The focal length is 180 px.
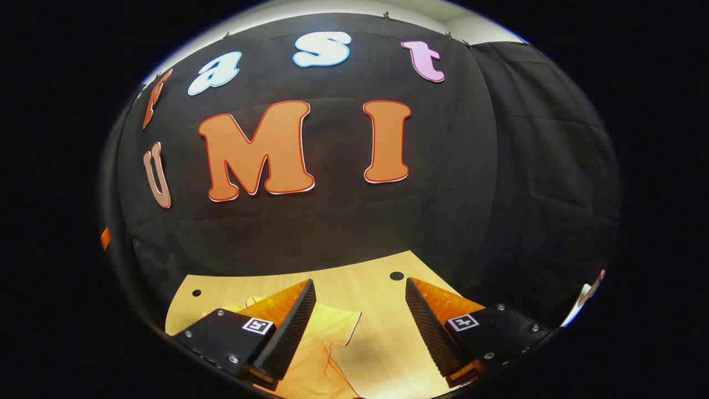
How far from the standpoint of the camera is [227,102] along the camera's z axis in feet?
1.141

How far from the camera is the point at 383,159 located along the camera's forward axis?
536 millimetres

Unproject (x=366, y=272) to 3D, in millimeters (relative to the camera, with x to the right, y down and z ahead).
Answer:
(42, 304, 651)

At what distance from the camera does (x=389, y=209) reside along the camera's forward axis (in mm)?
616

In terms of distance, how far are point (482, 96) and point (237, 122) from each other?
3.005ft

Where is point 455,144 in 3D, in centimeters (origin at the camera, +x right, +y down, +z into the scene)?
(39.3, -26.5, 58.5)

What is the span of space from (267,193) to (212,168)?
22.3 cm

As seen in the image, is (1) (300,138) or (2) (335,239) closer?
(1) (300,138)

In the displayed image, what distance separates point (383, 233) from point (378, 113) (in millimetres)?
471

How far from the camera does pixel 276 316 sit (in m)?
0.080

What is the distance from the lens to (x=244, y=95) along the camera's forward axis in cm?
35.5

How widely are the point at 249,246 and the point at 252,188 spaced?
247mm

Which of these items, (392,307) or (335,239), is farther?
(335,239)

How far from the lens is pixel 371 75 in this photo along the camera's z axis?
421 mm

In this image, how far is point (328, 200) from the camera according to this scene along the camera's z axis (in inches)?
21.62

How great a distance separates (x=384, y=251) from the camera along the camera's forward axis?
0.691 metres
